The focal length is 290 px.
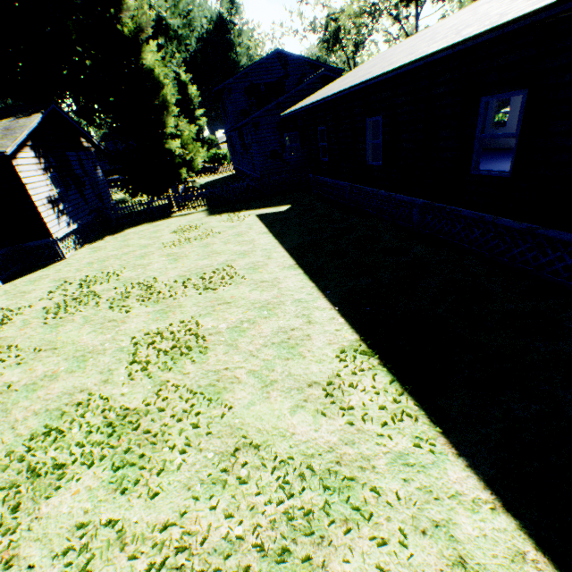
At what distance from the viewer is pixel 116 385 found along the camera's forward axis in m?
5.16

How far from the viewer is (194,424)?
4156mm

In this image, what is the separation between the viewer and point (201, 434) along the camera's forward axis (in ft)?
13.1

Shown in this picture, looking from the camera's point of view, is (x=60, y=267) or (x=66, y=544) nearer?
(x=66, y=544)

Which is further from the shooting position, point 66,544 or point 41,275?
point 41,275

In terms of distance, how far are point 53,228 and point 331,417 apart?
1464 cm

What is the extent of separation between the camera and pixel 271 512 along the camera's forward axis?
2967mm

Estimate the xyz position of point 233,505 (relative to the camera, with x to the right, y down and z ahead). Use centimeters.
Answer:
(-58, 243, 316)

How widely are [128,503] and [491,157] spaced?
18.2 meters

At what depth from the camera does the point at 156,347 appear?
5.96 m

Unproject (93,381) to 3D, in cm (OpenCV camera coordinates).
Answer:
(-361, 178, 536)

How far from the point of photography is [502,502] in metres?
2.82

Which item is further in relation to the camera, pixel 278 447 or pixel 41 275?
pixel 41 275

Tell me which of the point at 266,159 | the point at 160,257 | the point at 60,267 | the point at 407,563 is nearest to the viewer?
the point at 407,563

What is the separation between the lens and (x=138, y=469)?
12.1ft

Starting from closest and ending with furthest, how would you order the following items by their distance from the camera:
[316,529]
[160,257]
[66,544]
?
1. [316,529]
2. [66,544]
3. [160,257]

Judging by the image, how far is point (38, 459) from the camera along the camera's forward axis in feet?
13.3

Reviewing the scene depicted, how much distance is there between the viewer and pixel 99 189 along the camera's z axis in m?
19.1

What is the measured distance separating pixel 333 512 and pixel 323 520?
0.13m

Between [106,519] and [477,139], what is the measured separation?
945 centimetres

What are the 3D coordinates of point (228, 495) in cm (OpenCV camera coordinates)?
(-66, 239, 326)

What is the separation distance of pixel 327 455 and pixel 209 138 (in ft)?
202

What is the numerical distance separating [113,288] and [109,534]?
25.0 feet
